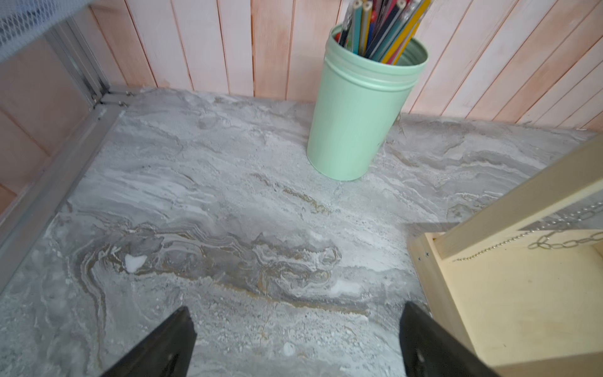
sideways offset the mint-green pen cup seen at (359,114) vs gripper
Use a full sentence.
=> Measured sideways from the fingers, the position of the mint-green pen cup seen at (359,114) is 68 millimeters to the right.
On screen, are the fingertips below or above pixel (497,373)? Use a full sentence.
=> The fingertips appear above pixel (497,373) in the image.
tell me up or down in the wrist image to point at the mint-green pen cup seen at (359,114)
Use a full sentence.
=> Going by the hand-eye camera, the hand must shift toward the mint-green pen cup seen at (359,114) up.
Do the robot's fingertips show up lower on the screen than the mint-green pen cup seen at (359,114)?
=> Yes.
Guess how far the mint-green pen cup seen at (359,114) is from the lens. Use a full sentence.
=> As far as I can tell, the mint-green pen cup seen at (359,114) is 229 millimeters from the camera.
